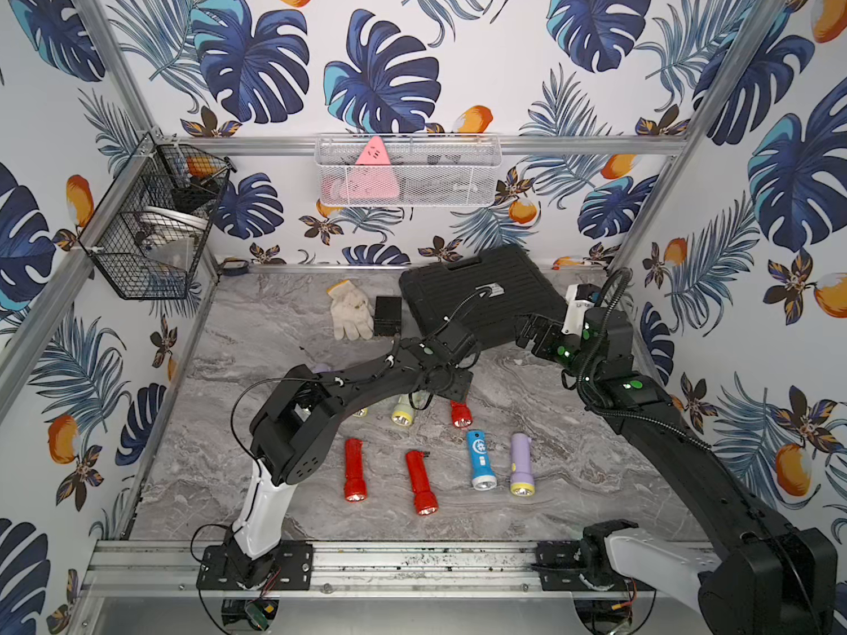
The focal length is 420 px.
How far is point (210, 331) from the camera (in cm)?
110.2
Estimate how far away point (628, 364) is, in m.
0.612
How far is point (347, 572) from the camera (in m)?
0.770
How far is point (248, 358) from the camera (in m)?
1.058
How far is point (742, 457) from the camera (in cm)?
80.9
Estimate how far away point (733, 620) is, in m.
0.418
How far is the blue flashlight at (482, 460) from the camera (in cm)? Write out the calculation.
Physical span: about 11.9 cm
Edge pixels: (478, 430), (486, 491)
Span in pixels = sqrt((486 - 478)^2 + (491 - 430)^2) = 62 px
Distance from the camera = focal length * physical span / span in pixels = 420 * 11.9 / 62 = 80.6 cm
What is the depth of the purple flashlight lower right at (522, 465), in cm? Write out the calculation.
Physical span: about 13.0 cm
Edge pixels: (522, 432), (522, 498)
Span in pixels = 498 - 432 = 66 px
Distance from the camera = focal length * physical span / span in pixels = 420 * 13.0 / 66 = 82.7 cm
